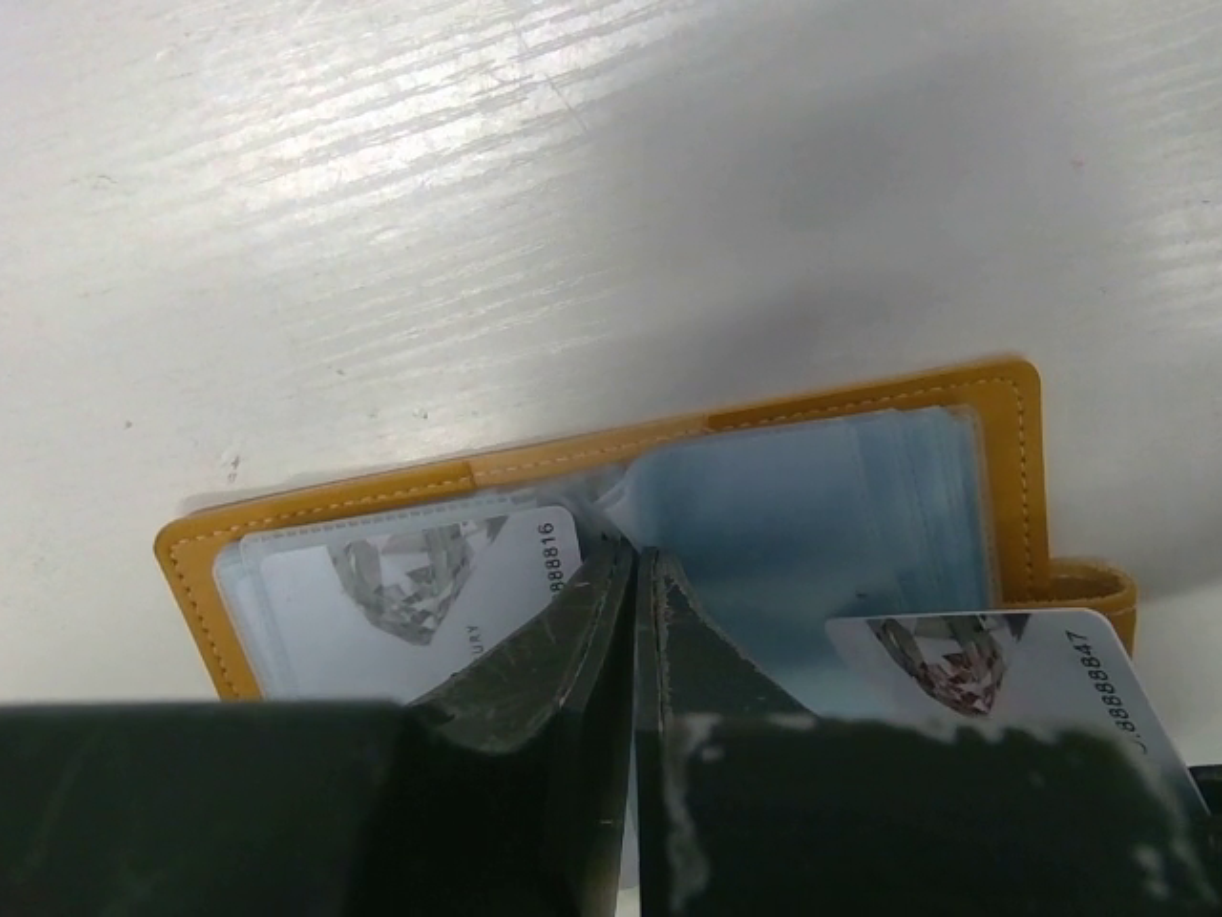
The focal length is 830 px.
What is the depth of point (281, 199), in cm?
13.3
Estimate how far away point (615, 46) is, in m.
0.126
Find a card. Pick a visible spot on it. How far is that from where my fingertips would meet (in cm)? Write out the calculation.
Where the fingertips would meet: at (641, 560), depth ≈ 14.9 cm
Card: at (991, 667), depth ≈ 13.7 cm
Ahead = object depth - fingertip depth = 13.7 - 14.9 = -1.2 cm
Right of the fingertips ≈ 5.9 cm
Down from the fingertips ≈ 1.7 cm
Straight-line distance = √(ahead² + right² + down²) = √((-1.2)² + 5.9² + 1.7²) = 6.3 cm
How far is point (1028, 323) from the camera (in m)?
0.143
